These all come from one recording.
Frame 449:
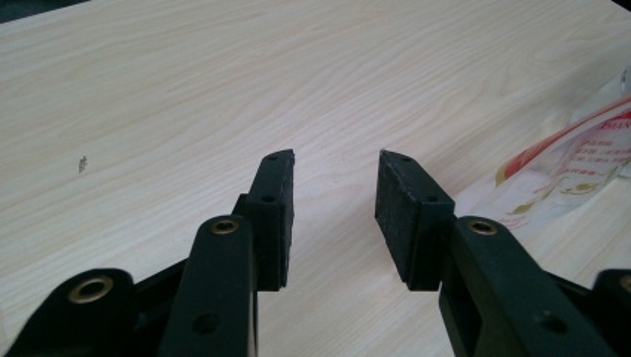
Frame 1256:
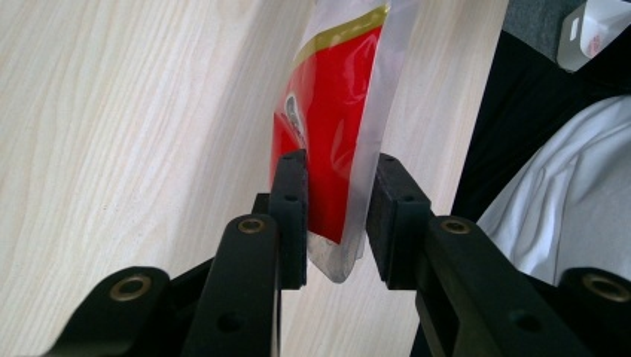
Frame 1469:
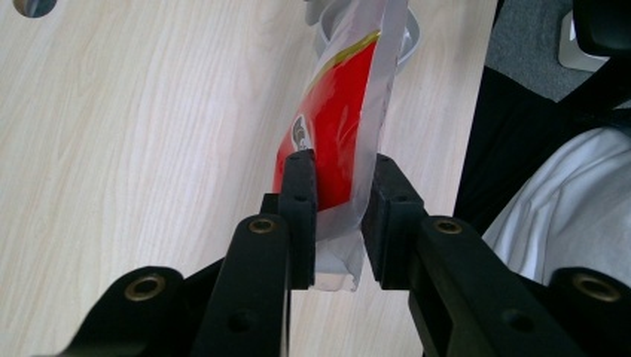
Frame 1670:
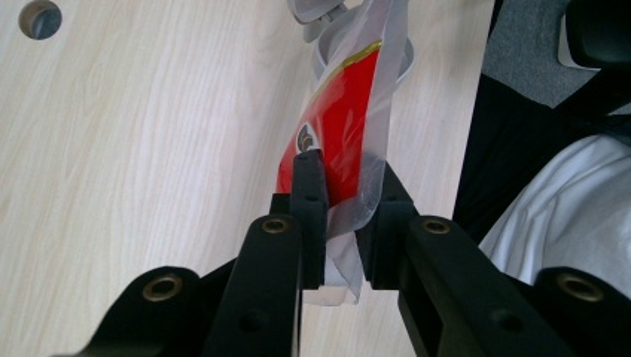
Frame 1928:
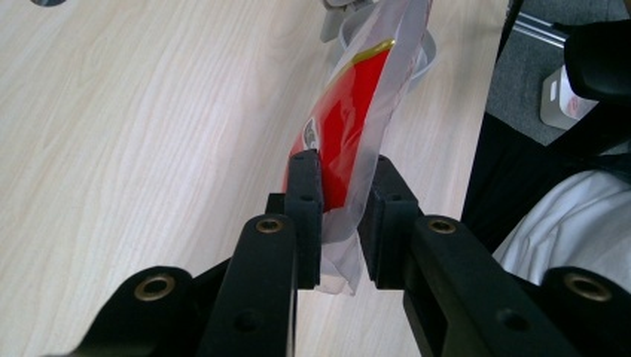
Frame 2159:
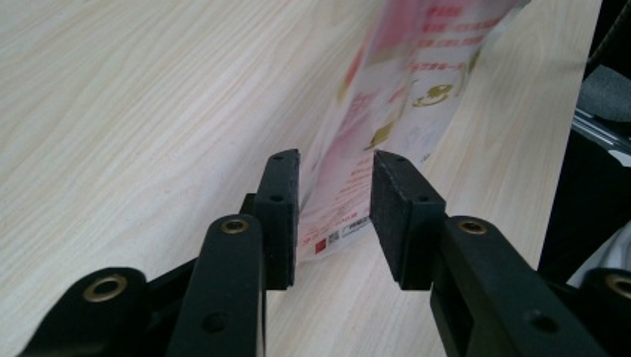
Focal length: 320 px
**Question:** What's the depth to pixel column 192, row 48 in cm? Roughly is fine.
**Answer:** 28 centimetres

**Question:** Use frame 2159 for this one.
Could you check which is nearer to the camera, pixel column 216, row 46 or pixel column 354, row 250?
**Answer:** pixel column 354, row 250

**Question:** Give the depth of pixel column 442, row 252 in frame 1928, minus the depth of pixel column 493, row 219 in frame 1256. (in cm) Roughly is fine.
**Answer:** -28 centimetres

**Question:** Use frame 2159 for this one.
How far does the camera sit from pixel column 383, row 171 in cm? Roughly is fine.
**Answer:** 10 centimetres

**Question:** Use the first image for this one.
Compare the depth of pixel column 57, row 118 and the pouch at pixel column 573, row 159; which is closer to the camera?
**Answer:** the pouch at pixel column 573, row 159

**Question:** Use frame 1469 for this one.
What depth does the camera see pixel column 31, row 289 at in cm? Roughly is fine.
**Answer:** 33 centimetres

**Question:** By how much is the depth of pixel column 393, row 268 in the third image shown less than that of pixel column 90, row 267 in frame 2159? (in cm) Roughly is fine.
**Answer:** 10 centimetres

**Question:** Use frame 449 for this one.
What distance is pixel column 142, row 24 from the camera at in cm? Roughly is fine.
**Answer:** 36 centimetres

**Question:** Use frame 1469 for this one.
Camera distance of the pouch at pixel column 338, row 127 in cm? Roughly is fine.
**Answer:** 10 centimetres

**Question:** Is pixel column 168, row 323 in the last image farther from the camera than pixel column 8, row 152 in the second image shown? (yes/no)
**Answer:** no

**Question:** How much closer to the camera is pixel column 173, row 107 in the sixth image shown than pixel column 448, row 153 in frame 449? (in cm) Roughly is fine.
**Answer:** 6 centimetres

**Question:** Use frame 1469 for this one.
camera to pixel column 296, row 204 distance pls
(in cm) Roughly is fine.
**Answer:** 8 centimetres

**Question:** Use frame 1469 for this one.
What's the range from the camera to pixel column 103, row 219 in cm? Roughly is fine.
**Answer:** 34 centimetres

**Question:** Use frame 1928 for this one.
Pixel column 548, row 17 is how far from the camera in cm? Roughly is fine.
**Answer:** 117 centimetres

